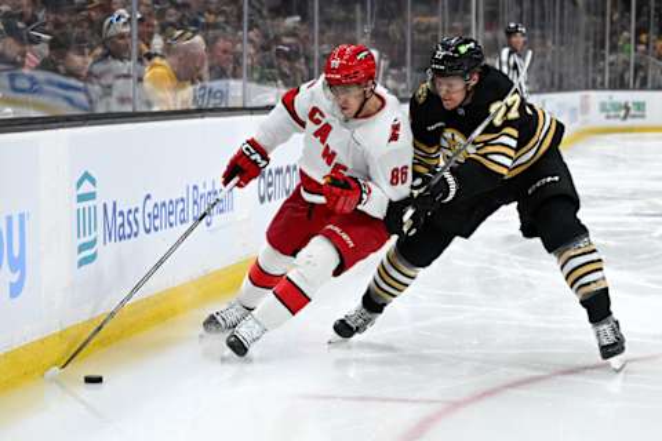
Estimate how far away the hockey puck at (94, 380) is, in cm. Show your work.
Edges: (83, 379), (103, 379)
Real size ≈ 5.7 cm
Size in pixels = 103 - 83 = 20 px
Focal length ≈ 2600 px
Depth = focal length * real size / size in pixels = 2600 * 5.7 / 20 = 741.0 cm
